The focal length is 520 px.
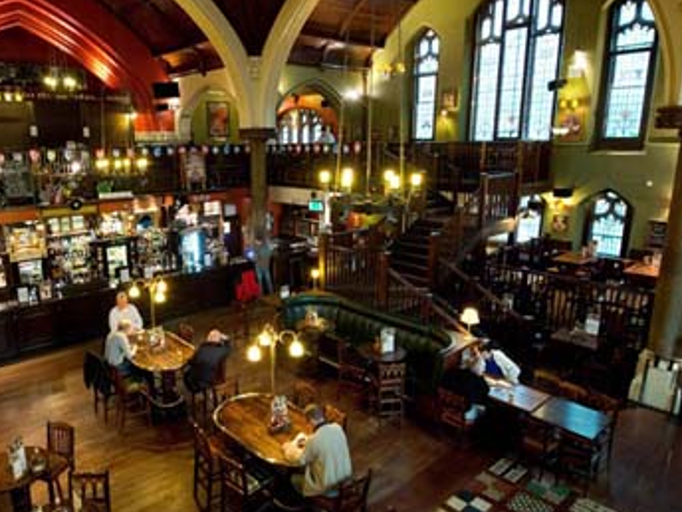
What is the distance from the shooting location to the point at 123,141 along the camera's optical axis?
14268 mm

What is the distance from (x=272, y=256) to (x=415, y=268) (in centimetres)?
480

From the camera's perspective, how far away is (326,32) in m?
15.7

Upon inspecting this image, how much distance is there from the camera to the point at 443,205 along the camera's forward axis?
43.5ft

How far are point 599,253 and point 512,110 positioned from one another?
15.4 feet

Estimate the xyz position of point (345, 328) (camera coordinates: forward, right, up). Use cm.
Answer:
(958, 3, -132)

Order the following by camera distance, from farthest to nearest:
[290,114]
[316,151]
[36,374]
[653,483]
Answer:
[290,114] > [316,151] > [36,374] > [653,483]

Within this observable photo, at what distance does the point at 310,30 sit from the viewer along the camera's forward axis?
600 inches

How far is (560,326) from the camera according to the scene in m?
10.7

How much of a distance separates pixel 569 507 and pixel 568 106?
1114 cm

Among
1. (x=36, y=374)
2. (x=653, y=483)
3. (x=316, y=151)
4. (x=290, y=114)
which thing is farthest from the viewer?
(x=290, y=114)

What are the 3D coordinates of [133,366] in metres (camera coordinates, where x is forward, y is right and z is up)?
(7.71, -3.26, -1.72)

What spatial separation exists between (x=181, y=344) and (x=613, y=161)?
11728 mm

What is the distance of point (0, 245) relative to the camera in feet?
35.1

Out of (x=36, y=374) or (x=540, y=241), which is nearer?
(x=36, y=374)

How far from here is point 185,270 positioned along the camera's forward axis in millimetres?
12372

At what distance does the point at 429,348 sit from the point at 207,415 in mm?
3580

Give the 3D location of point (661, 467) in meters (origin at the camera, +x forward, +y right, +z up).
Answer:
(7.45, 4.06, -2.73)

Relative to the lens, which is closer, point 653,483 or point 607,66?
point 653,483

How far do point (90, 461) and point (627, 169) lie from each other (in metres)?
13.6

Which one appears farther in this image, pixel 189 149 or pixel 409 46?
pixel 409 46

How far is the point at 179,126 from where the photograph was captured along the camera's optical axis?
1657 cm

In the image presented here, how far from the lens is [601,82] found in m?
14.1
